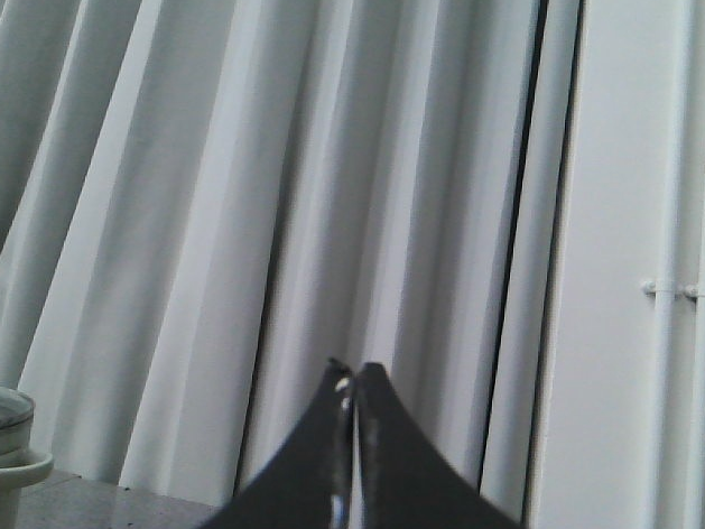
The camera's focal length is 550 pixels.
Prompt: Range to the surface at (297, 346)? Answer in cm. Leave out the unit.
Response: 72.3

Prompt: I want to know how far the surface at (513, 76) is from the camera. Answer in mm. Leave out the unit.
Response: 748

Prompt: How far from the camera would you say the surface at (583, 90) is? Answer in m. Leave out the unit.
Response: 0.735

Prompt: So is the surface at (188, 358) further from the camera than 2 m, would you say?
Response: no

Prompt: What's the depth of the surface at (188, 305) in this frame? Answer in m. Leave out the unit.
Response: 0.735

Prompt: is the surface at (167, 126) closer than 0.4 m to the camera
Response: no

